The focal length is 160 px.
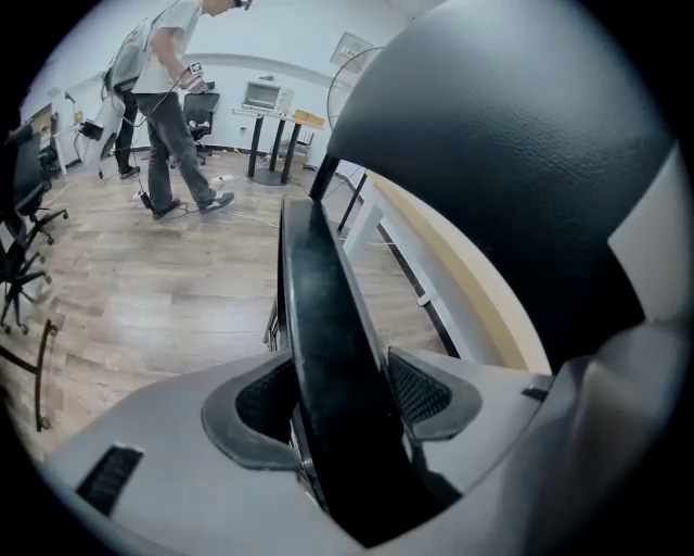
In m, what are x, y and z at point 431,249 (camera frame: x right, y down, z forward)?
(0.156, -0.046, 0.275)

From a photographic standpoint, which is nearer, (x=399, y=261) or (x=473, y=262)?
(x=473, y=262)

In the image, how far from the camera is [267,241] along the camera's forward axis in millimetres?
1153

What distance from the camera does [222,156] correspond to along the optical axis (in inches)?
82.30

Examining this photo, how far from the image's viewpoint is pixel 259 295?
85.5 centimetres

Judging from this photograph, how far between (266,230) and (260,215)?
245 millimetres

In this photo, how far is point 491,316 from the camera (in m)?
0.170

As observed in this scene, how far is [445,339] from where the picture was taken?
1.082 meters

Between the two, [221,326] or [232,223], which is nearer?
[221,326]

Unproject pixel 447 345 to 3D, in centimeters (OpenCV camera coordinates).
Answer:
(76.6, 53.6, 105.7)

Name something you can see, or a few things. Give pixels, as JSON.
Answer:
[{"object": "black chair panel", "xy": [324, 325]}]

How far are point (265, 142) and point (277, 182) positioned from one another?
0.985 metres

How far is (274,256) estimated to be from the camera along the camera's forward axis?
1.079 metres

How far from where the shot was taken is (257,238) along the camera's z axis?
114.3 centimetres

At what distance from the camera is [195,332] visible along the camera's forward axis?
1.971 ft

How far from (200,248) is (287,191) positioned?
126.5 centimetres

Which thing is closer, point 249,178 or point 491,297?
point 491,297

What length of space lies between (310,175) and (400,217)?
8.807 feet
